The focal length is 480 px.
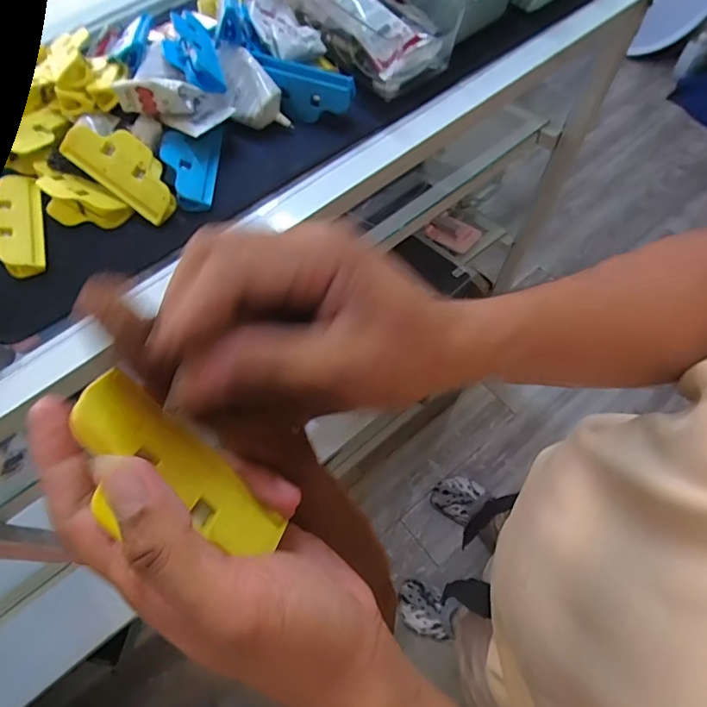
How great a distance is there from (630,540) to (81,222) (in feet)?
1.475

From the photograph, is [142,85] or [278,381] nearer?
[278,381]

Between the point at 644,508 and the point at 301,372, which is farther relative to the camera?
the point at 644,508

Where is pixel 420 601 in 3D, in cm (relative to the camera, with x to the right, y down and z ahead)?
(16.3, 60.4, 117.2)

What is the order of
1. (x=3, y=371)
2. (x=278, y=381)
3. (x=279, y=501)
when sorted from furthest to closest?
(x=3, y=371) > (x=279, y=501) > (x=278, y=381)

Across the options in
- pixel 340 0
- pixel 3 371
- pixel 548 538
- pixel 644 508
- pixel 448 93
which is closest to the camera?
pixel 644 508

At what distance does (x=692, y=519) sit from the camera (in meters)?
0.196

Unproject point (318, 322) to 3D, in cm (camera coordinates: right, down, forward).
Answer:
(-1.3, -1.2, 18.5)

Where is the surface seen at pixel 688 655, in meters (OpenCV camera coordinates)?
(0.119, 0.108, 0.171)

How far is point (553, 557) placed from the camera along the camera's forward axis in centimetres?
29.0

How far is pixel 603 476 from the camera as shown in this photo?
279mm

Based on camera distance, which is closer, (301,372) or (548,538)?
(301,372)

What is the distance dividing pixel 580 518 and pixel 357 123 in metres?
0.365

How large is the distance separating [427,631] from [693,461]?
1138 millimetres

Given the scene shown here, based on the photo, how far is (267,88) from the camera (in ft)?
1.366

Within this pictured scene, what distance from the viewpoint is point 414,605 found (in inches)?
45.95

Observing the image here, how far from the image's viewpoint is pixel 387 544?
50.27 inches

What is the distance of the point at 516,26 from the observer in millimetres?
507

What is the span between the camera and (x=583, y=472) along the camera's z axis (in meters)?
0.306

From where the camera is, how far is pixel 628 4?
1.715 ft

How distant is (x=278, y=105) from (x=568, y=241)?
1.480 meters

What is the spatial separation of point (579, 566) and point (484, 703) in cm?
36.9

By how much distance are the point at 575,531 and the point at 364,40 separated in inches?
16.50
